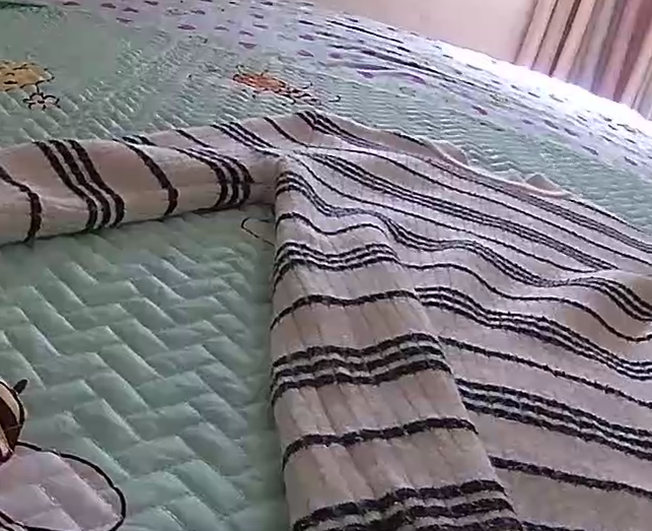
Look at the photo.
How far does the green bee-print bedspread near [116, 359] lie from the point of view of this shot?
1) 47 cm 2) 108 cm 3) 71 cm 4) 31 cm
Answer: 4) 31 cm
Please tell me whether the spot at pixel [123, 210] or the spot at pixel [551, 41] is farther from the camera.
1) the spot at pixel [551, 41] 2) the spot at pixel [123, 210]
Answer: 1) the spot at pixel [551, 41]
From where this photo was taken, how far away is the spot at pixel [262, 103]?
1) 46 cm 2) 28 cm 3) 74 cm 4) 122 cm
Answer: 3) 74 cm
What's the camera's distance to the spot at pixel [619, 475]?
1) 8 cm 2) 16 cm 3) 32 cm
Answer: 3) 32 cm
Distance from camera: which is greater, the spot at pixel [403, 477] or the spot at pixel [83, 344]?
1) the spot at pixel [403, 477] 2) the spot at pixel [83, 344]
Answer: 2) the spot at pixel [83, 344]
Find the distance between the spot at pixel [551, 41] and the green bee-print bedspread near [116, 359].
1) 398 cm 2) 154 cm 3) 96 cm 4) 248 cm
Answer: 4) 248 cm
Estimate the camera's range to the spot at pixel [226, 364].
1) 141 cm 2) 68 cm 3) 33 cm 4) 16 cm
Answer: 3) 33 cm
